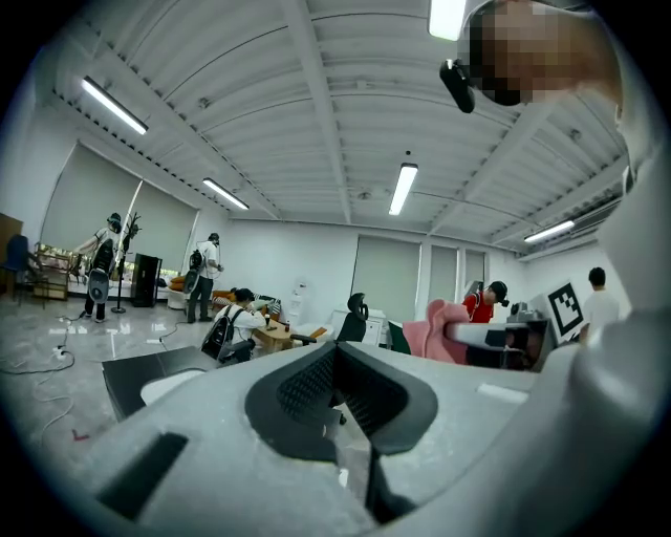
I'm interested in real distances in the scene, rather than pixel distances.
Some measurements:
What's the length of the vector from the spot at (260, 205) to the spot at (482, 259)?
5.62 m.
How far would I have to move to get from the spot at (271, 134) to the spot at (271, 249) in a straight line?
2.85 m.
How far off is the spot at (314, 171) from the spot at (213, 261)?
2.31 m.
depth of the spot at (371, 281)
3.61 m.
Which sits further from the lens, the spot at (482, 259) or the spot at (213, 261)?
The spot at (482, 259).
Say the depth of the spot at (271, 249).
4.00 m.
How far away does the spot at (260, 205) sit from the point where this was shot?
3.22 m.
